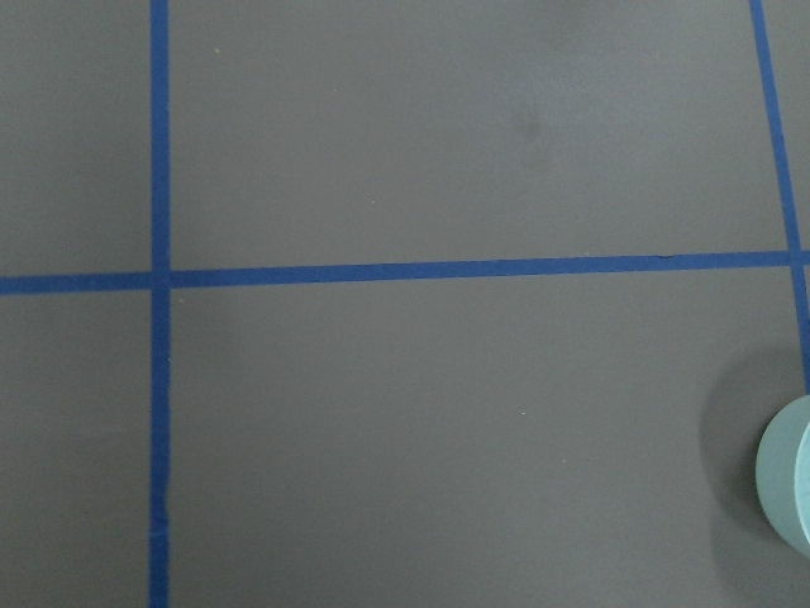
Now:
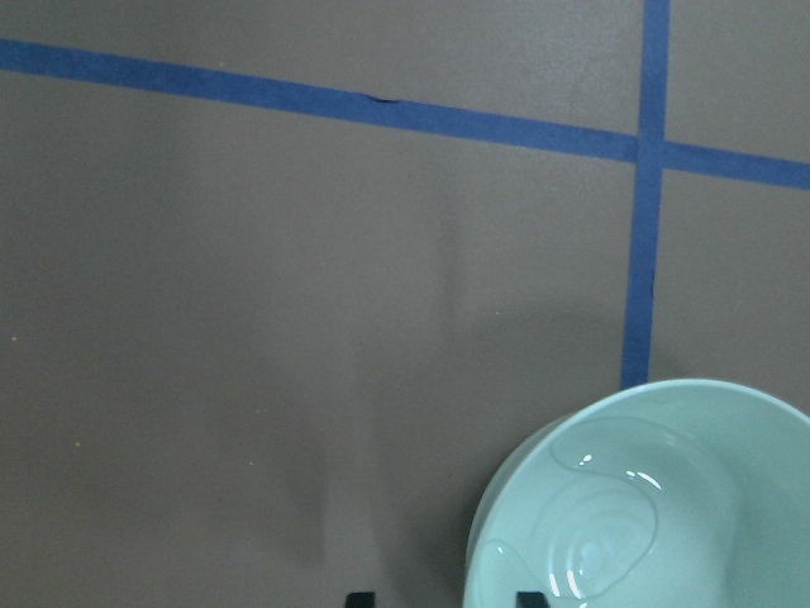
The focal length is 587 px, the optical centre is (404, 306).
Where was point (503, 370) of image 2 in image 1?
[749, 385]
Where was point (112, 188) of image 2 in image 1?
[549, 328]
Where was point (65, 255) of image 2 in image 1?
[536, 367]
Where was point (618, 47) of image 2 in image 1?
[770, 205]
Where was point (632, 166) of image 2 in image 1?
[788, 267]
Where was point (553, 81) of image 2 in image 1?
[743, 230]
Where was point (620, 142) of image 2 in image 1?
[781, 255]
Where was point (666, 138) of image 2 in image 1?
[801, 248]
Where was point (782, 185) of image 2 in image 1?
out of view
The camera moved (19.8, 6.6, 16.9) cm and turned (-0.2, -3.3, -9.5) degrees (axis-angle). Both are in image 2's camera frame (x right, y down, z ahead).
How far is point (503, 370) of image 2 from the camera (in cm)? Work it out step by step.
Same point in image 1: (749, 385)
Lens distortion: small
With the camera's turn undone = (749, 385) rotated by (0.2, 3.3, 9.5) degrees = (777, 446)
Parallax in x = 777 - 503 = 274 px
Pixels from centre = 777 - 404 = 373 px
Depth = (focal length × move right - pixels from centre × move ahead) / parallax = (587 × 19.8 - 373 × 16.9) / 274 = (11622.6 - 6303.7) / 274 = 5318.9 / 274 = 19.4 cm
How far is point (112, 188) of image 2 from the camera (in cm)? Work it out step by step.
Same point in image 1: (549, 328)
Lens distortion: small
With the camera's turn undone = (549, 328) rotated by (0.2, 3.3, 9.5) degrees = (580, 353)
Parallax in x = 580 - 112 = 468 px
Pixels from centre = 580 - 404 = 176 px
Depth = (focal length × move right - pixels from centre × move ahead) / parallax = (587 × 19.8 - 176 × 16.9) / 468 = (11622.6 - 2974.4) / 468 = 8648.2 / 468 = 18.5 cm
